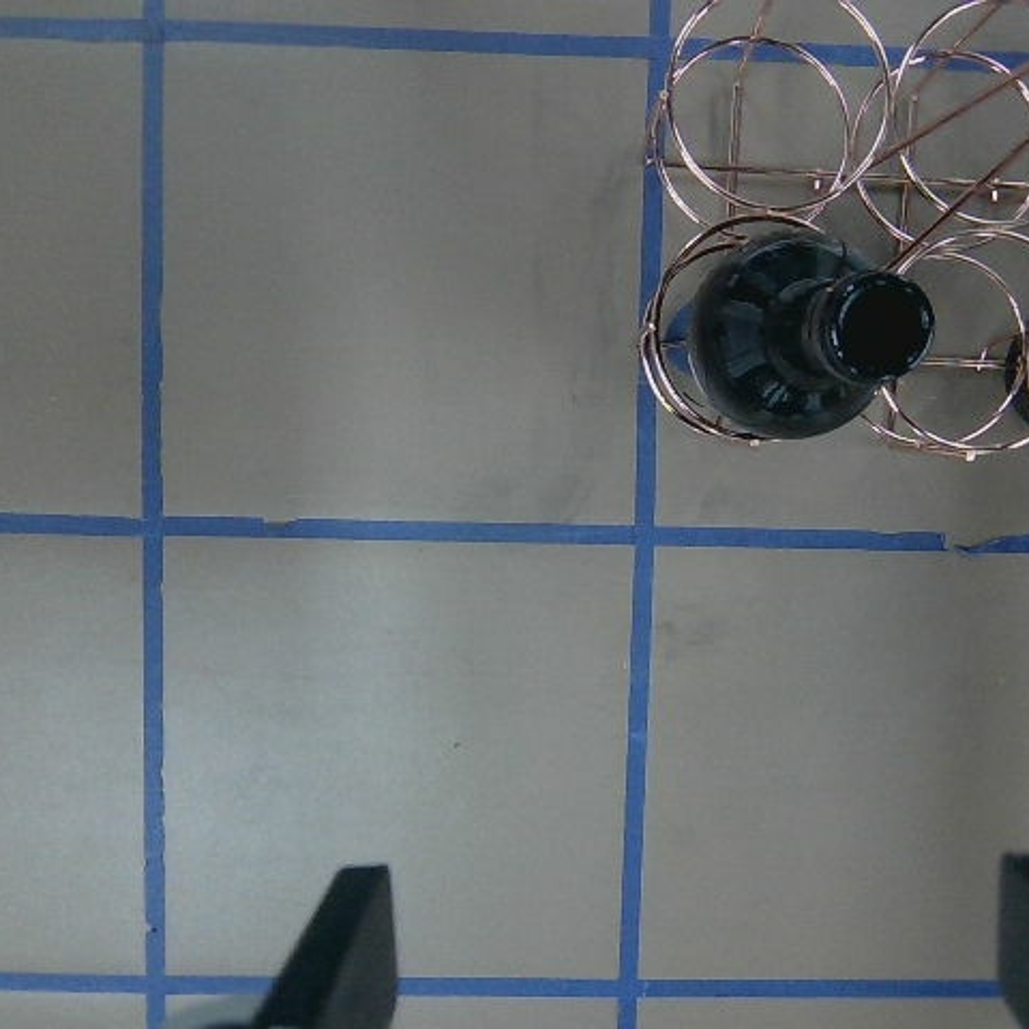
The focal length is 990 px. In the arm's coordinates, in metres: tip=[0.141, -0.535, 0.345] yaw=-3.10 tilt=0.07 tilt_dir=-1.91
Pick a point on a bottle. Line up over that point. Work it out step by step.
Bottle: pixel (798, 331)
Going straight down, the gripper lands at: (623, 613)
Offset right in the image ≈ 0.043 m
Offset up in the image ≈ 0.106 m
Image right, in the arm's axes = (cos(yaw), sin(yaw)) = (cos(-3.10), sin(-3.10)) = (-0.999, -0.042)
Image up, in the arm's axes = (-sin(yaw), cos(yaw)) = (0.042, -0.999)
Move = offset right * image right + offset up * image up = 0.043 * (-0.999, -0.042) + 0.106 * (0.042, -0.999) = (-0.039, -0.108) m
Goal = tip + move = (0.141, -0.535) + (-0.039, -0.108) = (0.102, -0.643) m
Length of the move = sqrt((-0.039)^2 + (-0.108)^2) = 0.115 m
Lined up before the move (within 0.02 m)? 0.115 >= 0.02, so no
